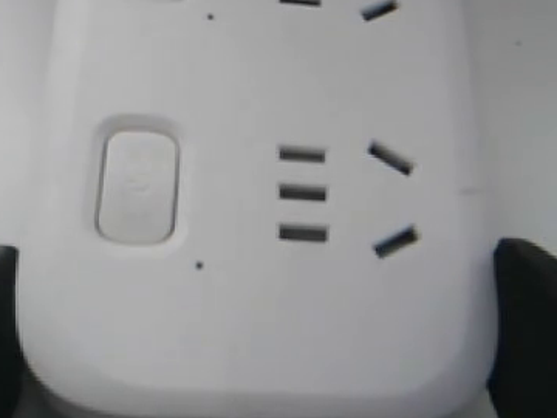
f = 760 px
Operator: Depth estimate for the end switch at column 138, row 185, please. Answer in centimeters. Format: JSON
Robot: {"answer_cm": 10.4}
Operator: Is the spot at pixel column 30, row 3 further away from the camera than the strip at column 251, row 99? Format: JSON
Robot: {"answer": true}
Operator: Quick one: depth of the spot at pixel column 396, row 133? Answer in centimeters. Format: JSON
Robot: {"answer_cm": 11.4}
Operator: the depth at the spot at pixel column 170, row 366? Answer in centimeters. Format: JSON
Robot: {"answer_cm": 9.7}
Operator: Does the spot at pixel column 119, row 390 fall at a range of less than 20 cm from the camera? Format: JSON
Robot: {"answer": true}
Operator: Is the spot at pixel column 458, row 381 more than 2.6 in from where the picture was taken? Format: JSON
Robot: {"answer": true}
